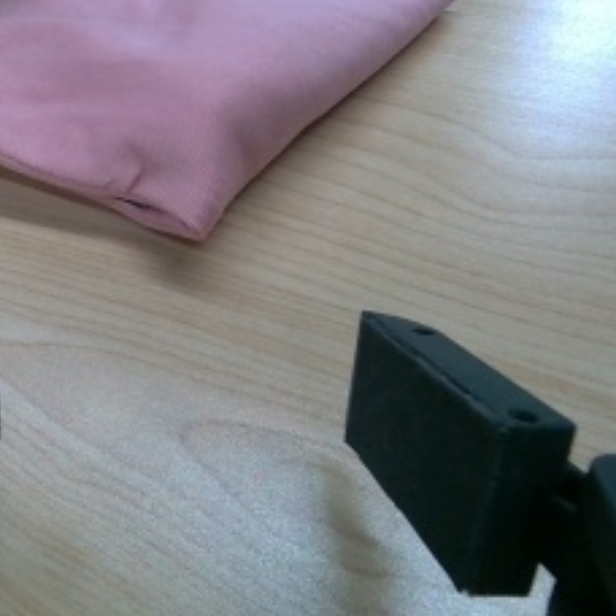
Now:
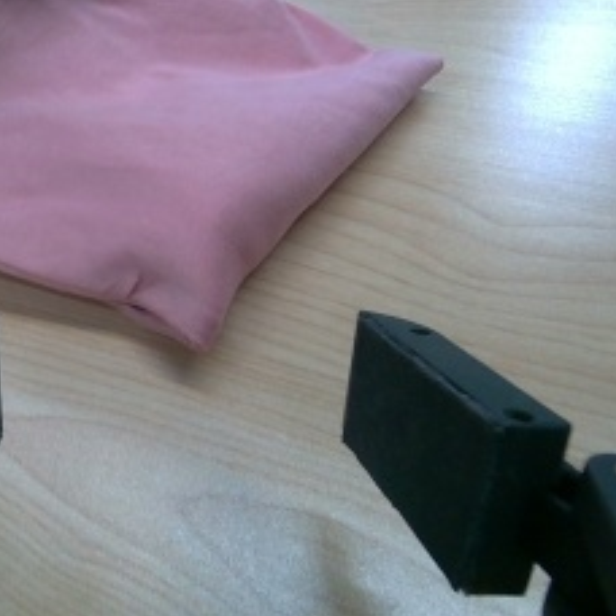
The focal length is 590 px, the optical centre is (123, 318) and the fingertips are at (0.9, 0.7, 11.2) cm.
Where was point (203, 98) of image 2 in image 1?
[216, 2]
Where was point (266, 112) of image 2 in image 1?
[277, 16]
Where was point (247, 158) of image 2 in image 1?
[253, 54]
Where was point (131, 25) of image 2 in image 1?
out of view
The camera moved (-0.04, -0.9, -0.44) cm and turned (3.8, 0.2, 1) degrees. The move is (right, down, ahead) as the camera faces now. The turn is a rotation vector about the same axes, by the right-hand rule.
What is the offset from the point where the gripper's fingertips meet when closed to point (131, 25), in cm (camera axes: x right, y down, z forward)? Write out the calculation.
In image 1: out of view, so can't triangulate
Estimated depth ≈ 23.8 cm
Right of the camera = (x - centre x) × depth / focal length = (131 - 123) × 23.8 / 590 = 0.3 cm
Down from the camera = (y - centre y) × depth / focal length = (25 - 318) × 23.8 / 590 = -11.8 cm
From the fingertips = (right, down, depth) - fingertips = (0.3, -11.8, 23.8) - (0.9, 0.7, 11.2) = (-0.6, -12.5, 12.6) cm
Between the fingers? no
